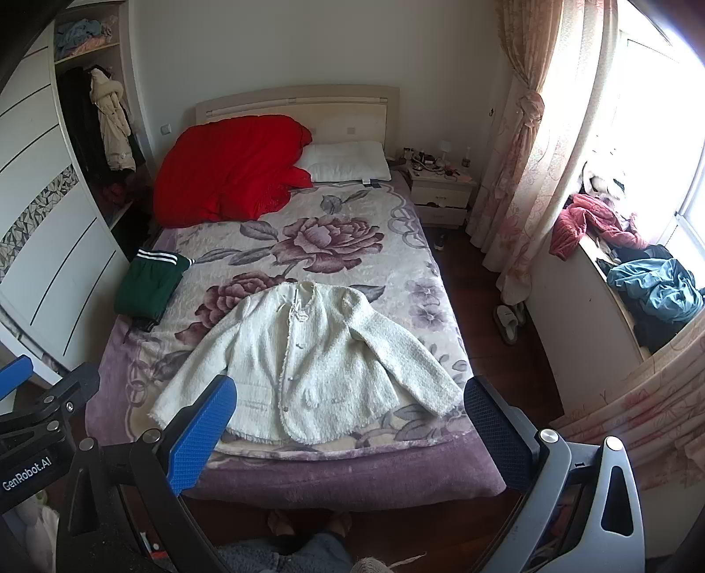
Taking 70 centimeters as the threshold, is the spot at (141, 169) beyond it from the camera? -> yes
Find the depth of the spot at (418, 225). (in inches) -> 47.4 inches
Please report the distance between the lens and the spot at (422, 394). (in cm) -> 67.6 centimeters
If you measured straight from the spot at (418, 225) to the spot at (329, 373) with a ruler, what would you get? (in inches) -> 32.2 inches
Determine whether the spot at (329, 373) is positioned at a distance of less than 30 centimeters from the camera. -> no
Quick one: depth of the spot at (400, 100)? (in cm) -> 134.5 centimeters
